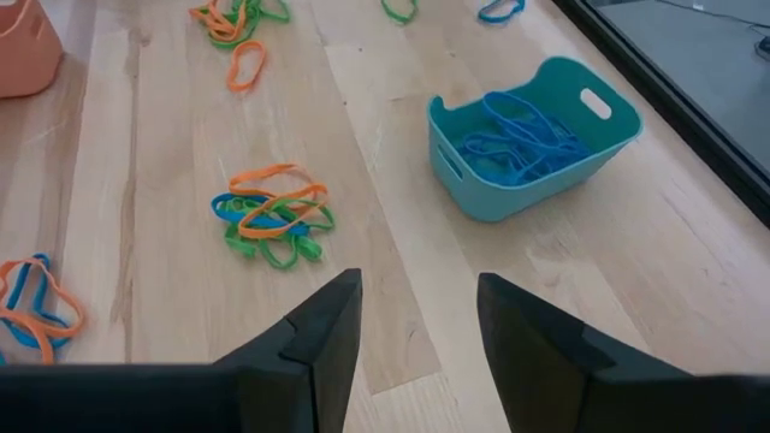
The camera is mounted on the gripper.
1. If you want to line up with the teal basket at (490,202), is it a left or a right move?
Right.
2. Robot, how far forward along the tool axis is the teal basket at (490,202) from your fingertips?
About 16.7 centimeters.
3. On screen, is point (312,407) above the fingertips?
No.
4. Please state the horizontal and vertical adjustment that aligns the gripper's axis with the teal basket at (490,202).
Right 6.2 centimeters / down 3.1 centimeters.
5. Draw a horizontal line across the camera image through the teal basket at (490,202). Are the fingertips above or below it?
Below.
